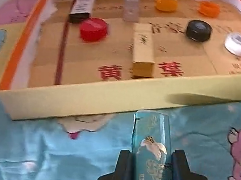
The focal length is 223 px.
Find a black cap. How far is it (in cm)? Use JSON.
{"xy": [199, 30], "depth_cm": 23.3}
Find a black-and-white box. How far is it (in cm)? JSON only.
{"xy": [83, 8], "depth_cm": 24.2}
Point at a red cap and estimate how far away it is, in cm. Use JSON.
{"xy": [94, 30], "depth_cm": 21.2}
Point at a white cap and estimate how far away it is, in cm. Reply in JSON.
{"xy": [237, 41], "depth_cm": 22.9}
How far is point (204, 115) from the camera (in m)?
0.172
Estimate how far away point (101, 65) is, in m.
0.200
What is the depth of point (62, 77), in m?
0.185
